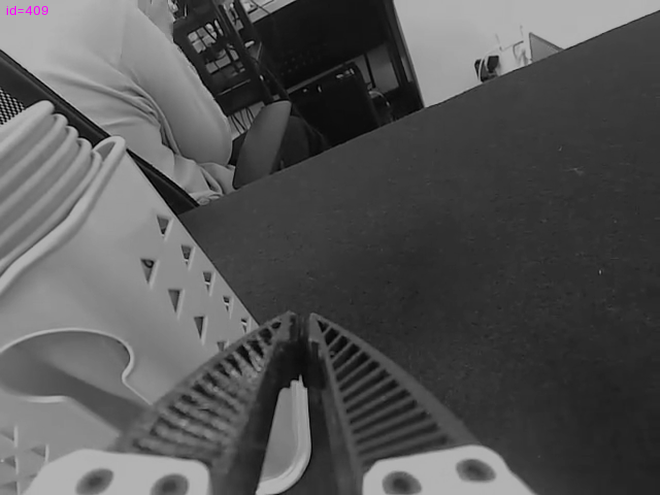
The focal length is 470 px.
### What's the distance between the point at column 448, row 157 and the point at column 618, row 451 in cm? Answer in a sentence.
They're about 21.1 centimetres apart.

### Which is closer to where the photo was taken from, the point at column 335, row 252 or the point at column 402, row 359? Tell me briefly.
The point at column 402, row 359, I think.

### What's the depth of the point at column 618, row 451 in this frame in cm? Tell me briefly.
Estimated at 17.5 centimetres.

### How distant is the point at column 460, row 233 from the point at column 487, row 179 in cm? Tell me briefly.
Somewhere around 4.5 centimetres.

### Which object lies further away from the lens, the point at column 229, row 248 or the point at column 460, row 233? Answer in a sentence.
I'd go with the point at column 229, row 248.

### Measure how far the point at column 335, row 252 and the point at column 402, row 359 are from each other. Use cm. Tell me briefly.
Roughly 10.1 centimetres.

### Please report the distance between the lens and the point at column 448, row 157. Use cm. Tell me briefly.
About 33.2 centimetres.

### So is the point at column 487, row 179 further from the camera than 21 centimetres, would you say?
Yes.

